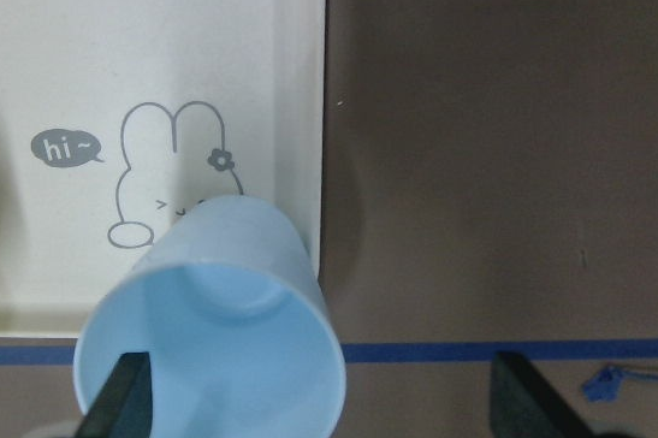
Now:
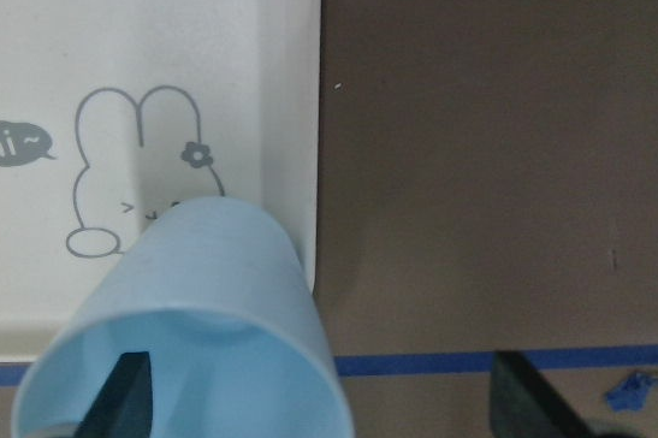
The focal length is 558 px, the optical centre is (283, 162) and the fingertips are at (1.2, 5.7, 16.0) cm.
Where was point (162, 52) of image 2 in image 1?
[195, 73]
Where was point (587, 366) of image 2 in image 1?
[565, 358]
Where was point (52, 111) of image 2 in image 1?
[102, 121]
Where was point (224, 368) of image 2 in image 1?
[239, 342]
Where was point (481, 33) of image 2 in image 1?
[461, 59]
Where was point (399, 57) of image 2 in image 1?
[391, 79]
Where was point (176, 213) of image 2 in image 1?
[201, 209]
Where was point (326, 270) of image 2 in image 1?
[329, 263]
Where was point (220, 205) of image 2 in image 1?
[239, 202]
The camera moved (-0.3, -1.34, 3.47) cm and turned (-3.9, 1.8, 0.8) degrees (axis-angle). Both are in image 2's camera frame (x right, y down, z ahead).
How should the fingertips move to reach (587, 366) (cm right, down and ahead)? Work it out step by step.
Match in image 1: (565, 358)
Lens distortion: small
Corrected for the turn = (565, 358) rotated by (3.9, -1.8, -0.8) degrees = (540, 310)
Shift in y = 310 - 366 = -56 px
Pixels from centre = 310 - 162 = 148 px
Depth = (focal length × move down - pixels from centre × move ahead) / shift = (558 × (-1.34) - 148 × 3.47) / (-56) = (-747.72 - 513.56) / (-56) = -1261.28 / (-56) = 22.5 cm
Right of the camera = (x - centre x) × depth / focal length = (587 - 283) × 22.5 / 558 = 12.3 cm
Down from the camera = (y - centre y) × depth / focal length = (366 - 162) × 22.5 / 558 = 8.2 cm
Offset = (right, down, depth) - fingertips = (12.3, 8.2, 22.5) - (1.2, 5.7, 16.0) = (11.1, 2.5, 6.5) cm
Between the fingers? no
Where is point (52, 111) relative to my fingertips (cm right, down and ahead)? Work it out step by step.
Match in image 1: (102, 121)
Lens distortion: small
Corrected for the turn = (102, 121) rotated by (3.9, -1.8, -0.8) degrees = (80, 85)
Shift in x = 80 - 52 = 28 px
Pixels from centre = 80 - 283 = -203 px
Depth = (focal length × move right - pixels from centre × move ahead) / shift = (558 × (-0.3) - (-203) × 3.47) / 28 = (-167.4 - (-704.41)) / 28 = 537.01 / 28 = 19.2 cm
Right of the camera = (x - centre x) × depth / focal length = (52 - 283) × 19.2 / 558 = -7.9 cm
Down from the camera = (y - centre y) × depth / focal length = (111 - 162) × 19.2 / 558 = -1.8 cm
Offset = (right, down, depth) - fingertips = (-7.9, -1.8, 19.2) - (1.2, 5.7, 16.0) = (-9.1, -7.5, 3.2) cm
Between the fingers? no
